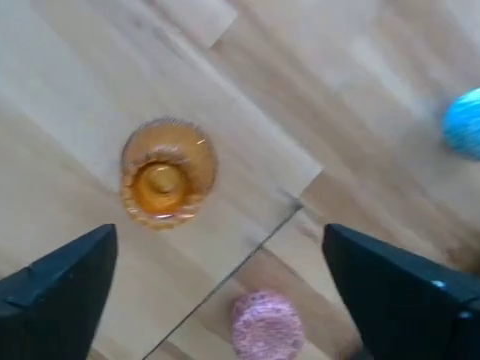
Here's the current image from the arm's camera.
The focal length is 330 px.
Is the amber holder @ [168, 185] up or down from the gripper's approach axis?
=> Down.
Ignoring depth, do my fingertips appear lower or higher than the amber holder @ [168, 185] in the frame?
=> Lower.
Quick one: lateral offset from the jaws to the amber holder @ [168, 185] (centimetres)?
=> 3.0 cm left.
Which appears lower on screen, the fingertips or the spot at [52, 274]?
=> The spot at [52, 274].
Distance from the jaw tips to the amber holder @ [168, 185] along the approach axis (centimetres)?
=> ~11.6 cm.
